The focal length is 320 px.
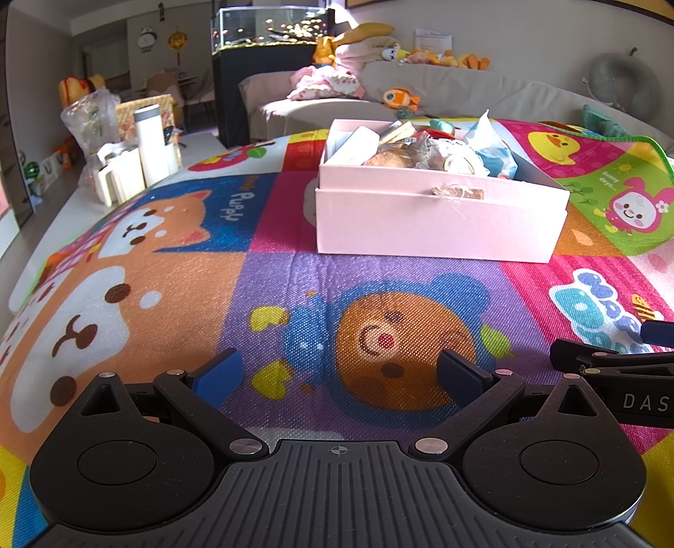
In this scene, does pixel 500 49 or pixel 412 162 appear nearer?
pixel 412 162

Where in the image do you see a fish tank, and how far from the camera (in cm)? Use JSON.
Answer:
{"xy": [270, 30], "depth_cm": 185.7}

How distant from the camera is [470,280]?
0.21 m

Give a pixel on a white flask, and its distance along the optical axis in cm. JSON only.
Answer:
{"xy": [149, 143], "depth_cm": 57.1}

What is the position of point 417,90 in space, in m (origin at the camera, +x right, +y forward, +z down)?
(0.408, 1.390, -0.972)

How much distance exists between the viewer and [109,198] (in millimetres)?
558

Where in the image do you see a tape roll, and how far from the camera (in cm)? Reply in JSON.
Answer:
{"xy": [460, 162], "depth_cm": 21.6}

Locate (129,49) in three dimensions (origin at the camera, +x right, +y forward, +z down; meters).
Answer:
(-3.308, 3.134, -3.631)

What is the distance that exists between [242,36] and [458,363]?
2622 millimetres

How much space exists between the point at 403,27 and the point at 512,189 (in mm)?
2053

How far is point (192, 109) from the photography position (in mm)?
3253

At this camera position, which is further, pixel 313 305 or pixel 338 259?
pixel 338 259

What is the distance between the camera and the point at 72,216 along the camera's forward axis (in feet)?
1.91

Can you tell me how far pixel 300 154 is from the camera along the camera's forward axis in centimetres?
41.7

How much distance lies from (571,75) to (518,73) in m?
0.28

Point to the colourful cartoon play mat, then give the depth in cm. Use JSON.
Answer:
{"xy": [176, 296], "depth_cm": 19.1}

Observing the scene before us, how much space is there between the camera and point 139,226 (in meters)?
0.27

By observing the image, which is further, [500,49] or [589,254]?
[500,49]

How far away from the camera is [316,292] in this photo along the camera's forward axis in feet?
0.66

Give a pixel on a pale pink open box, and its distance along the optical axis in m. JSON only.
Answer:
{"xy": [438, 224], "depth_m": 0.213}

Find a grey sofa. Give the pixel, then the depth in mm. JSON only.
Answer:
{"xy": [484, 92], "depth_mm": 1070}

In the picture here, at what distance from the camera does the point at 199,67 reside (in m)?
3.49

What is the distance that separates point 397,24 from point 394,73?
20.24 inches
